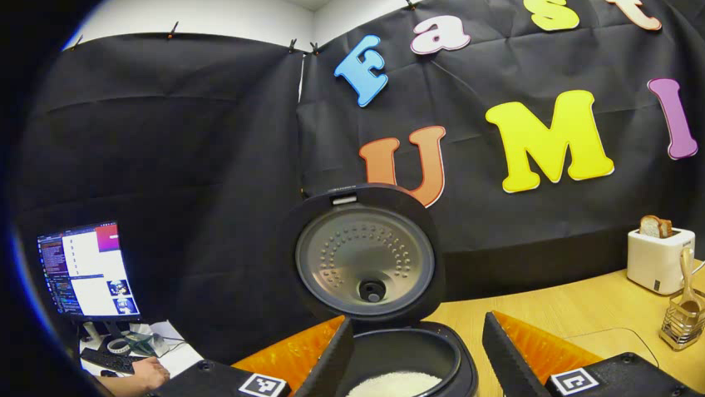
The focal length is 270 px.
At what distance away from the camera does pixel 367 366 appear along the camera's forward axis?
34.1 centimetres

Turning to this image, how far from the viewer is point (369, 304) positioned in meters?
0.365

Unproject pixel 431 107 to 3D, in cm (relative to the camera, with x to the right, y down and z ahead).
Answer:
(23.8, -33.0, 76.7)

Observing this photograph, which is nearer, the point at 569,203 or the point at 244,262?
the point at 569,203

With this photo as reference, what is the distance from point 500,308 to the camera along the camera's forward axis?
54.0 cm

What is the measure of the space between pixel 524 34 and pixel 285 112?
954 mm

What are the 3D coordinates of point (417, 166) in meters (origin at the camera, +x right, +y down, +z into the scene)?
(0.197, -0.114, 0.785)

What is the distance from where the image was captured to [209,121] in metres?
0.850

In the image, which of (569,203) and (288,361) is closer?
(288,361)

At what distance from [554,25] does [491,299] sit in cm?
98.7

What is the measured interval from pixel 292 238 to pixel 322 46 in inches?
45.10

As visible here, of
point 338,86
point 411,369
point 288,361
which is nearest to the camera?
point 288,361

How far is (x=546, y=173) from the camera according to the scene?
0.546 meters

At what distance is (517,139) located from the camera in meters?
0.590

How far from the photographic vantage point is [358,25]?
0.974m

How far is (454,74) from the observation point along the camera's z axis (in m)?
0.704

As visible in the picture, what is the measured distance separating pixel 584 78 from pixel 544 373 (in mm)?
803
